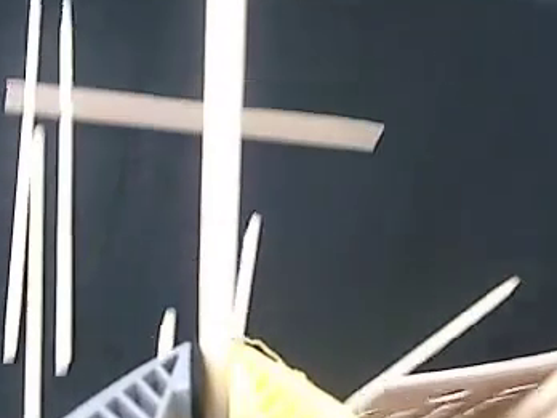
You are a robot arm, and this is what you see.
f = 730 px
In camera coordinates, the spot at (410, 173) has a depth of 40.5 centimeters.
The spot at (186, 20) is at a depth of 42.2 centimeters.
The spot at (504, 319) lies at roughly 38.5 centimeters from the camera.
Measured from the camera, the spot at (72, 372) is 33.1 centimeters away.
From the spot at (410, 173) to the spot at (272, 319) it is 11.6 centimeters.
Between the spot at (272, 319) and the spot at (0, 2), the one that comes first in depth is the spot at (272, 319).
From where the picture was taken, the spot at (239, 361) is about 13.2 centimeters away.
